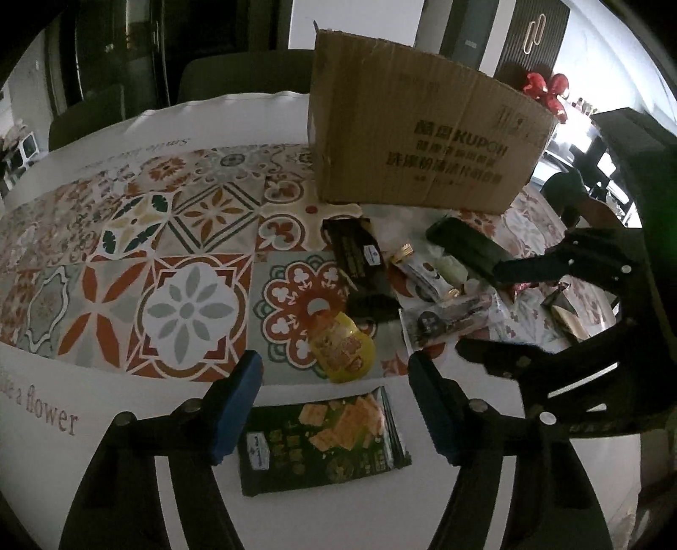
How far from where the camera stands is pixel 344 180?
20.6 cm

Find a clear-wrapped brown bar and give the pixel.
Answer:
(449,322)

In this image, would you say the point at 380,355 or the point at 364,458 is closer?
the point at 364,458

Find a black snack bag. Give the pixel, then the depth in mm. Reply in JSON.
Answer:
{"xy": [360, 262], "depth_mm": 182}

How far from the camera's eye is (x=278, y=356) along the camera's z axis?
14.9 cm

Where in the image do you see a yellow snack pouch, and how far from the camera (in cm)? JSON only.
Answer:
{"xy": [343, 351], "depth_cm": 13.7}

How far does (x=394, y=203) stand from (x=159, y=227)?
224 mm

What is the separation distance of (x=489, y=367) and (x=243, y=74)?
68.1 centimetres

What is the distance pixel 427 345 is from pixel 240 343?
118 millimetres

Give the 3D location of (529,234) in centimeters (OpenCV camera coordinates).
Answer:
(25.3, -6.9, 26.3)

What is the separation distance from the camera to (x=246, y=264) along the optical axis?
7.24 inches

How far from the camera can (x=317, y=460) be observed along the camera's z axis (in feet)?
0.359

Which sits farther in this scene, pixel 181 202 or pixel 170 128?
pixel 170 128

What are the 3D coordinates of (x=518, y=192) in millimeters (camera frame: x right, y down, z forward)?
(211, -110, 232)

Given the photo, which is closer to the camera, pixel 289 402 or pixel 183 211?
pixel 289 402

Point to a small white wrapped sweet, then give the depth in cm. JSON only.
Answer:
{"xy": [423, 275], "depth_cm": 18.4}

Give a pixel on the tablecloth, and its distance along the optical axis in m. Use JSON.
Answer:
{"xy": [127, 262], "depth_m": 0.170}

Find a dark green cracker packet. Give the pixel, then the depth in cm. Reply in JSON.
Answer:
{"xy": [322, 444], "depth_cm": 11.4}

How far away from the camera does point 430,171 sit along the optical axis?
20.6 centimetres

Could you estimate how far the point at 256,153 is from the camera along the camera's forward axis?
276 millimetres

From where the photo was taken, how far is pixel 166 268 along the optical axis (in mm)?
172

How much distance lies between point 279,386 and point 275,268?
0.084 metres

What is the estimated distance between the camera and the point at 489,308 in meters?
0.169
